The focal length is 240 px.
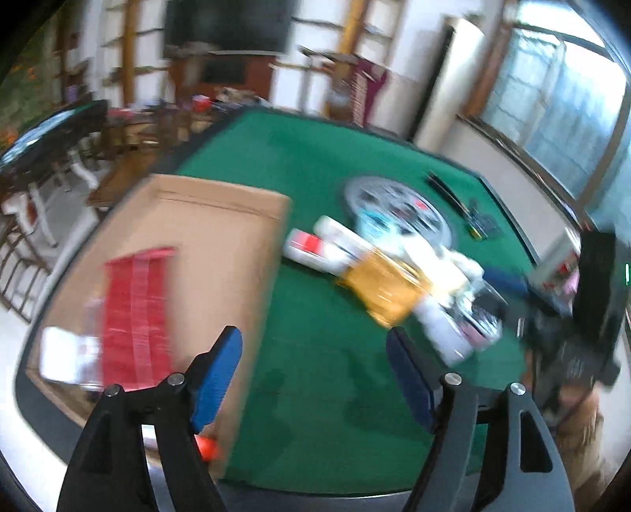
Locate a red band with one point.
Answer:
[311, 245]

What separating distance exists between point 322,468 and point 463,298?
0.747ft

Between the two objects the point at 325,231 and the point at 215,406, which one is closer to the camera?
the point at 215,406

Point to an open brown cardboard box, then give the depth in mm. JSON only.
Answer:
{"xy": [221, 236], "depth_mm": 272}

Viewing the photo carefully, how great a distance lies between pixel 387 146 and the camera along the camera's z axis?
61.6 centimetres

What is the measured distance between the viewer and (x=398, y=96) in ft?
5.972

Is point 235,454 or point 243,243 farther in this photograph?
point 243,243

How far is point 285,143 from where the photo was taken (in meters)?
0.485

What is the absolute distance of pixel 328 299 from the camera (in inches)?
9.85

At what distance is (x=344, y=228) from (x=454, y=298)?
0.527 ft

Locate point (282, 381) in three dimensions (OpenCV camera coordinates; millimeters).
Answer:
(-27, 98, 187)

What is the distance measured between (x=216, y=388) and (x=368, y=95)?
137.8 cm

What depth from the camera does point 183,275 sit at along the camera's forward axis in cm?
22.6

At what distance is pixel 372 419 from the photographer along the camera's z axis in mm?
176

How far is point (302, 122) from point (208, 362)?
0.695m

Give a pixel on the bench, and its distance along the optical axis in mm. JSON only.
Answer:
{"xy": [315, 166], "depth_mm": 438}

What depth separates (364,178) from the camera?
0.441 metres

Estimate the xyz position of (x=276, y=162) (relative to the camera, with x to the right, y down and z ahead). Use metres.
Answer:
(-0.071, -0.192, 0.420)

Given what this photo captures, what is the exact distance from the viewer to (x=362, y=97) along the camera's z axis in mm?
1036

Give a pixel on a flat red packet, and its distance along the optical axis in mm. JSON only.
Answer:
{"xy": [133, 310], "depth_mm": 164}

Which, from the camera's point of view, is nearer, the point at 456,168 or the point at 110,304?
the point at 110,304
